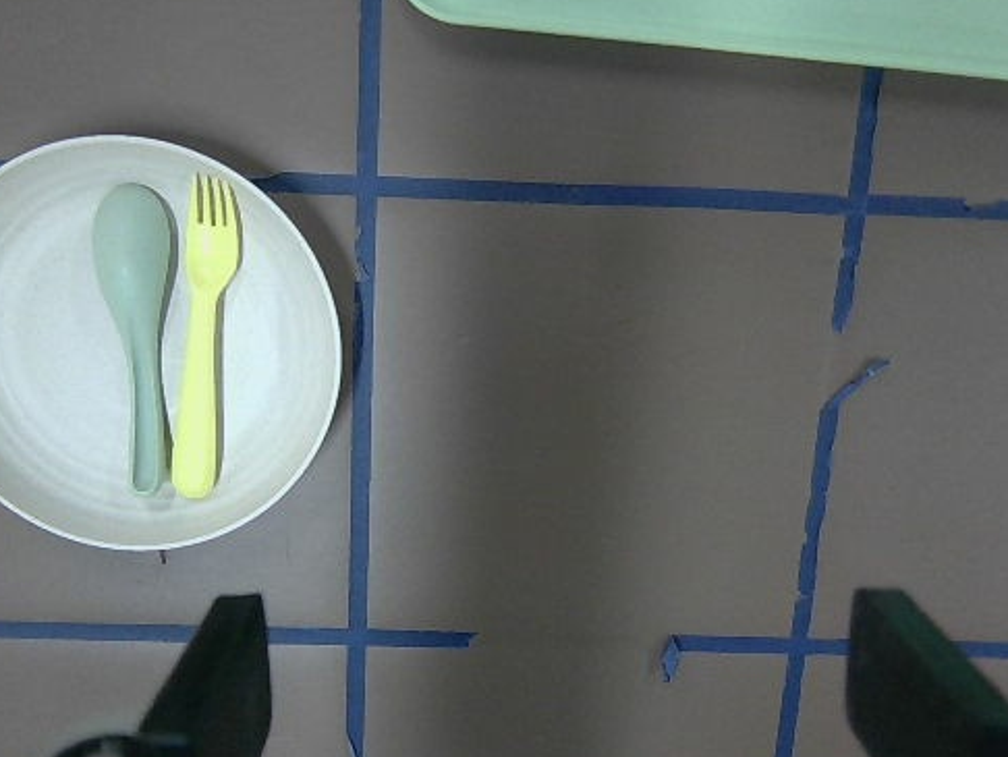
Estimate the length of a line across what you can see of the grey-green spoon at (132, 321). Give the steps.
Real span ≈ 14.6 cm
Edge pixels: (132, 185), (132, 488)
Span in pixels = 488 − 185 = 303 px
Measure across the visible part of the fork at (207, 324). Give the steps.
Real span ≈ 15.3 cm
Edge pixels: (196, 497), (217, 178)
Span in pixels = √((217 − 196)² + (497 − 178)²) = 320 px
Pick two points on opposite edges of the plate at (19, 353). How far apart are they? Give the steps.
Real span ≈ 19.6 cm
Edge pixels: (127, 137), (127, 548)
Span in pixels = 548 − 137 = 411 px
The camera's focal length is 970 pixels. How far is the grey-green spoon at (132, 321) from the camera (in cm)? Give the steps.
Distance from the camera = focal length × real span ÷ span in pixels = 970 × 14.6 ÷ 303 = 46.7 cm
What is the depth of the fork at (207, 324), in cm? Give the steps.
Distance from the camera = focal length × real span ÷ span in pixels = 970 × 15.3 ÷ 320 = 46.4 cm
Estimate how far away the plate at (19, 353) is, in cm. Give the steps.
Distance from the camera = focal length × real span ÷ span in pixels = 970 × 19.6 ÷ 411 = 46.3 cm
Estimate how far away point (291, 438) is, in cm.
47.4
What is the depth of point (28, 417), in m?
0.48
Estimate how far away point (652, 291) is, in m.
0.48
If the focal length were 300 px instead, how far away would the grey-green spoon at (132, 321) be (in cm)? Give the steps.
Distance from the camera = focal length × real span ÷ span in pixels = 300 × 14.6 ÷ 303 = 14.5 cm
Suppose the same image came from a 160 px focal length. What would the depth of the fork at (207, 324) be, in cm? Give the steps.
Distance from the camera = focal length × real span ÷ span in pixels = 160 × 15.3 ÷ 320 = 7.7 cm
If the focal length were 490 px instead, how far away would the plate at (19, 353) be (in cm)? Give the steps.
Distance from the camera = focal length × real span ÷ span in pixels = 490 × 19.6 ÷ 411 = 23.4 cm
